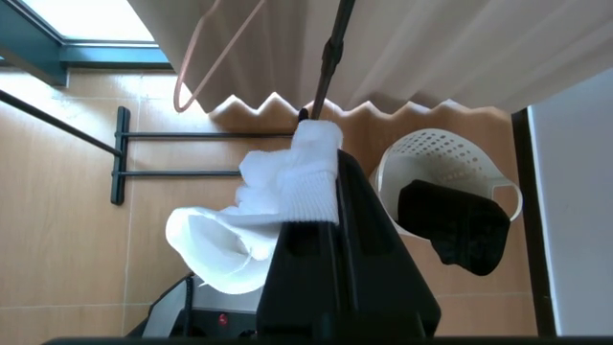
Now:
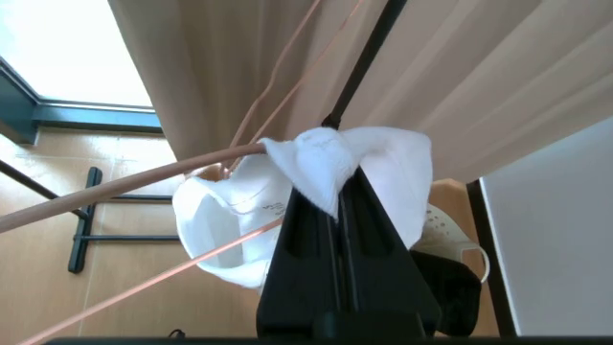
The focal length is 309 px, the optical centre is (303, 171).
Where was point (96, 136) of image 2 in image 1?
[120, 75]
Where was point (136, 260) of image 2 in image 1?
[169, 193]
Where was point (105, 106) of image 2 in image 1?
[125, 44]
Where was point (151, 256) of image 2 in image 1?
[182, 190]
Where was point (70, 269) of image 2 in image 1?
[112, 201]
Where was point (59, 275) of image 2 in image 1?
[104, 207]
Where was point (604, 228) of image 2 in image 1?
out of view
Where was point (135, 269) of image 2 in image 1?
[169, 202]
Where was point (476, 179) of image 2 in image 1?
[523, 108]
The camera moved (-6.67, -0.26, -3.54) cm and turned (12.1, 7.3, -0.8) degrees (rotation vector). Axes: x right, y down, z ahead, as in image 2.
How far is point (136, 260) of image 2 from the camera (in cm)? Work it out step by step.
Match in image 1: (169, 193)
Lens distortion: small
Without the rotation = (169, 193) rotated by (-12.1, -7.3, 0.8) degrees = (112, 262)
Parallax in x = 112 - 136 = -24 px
Pixels from centre = 112 - 303 = -191 px
Depth = (focal length · move right - pixels from centre · move ahead) / parallax = (309 · (-6.67) - (-191) · (-3.54)) / (-24) = (-2061.03 - 676.14) / (-24) = -2737.17 / (-24) = 114.0 cm
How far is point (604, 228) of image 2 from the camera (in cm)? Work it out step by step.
Match in image 1: out of view, so can't triangulate
Estimated depth ≈ 98.8 cm
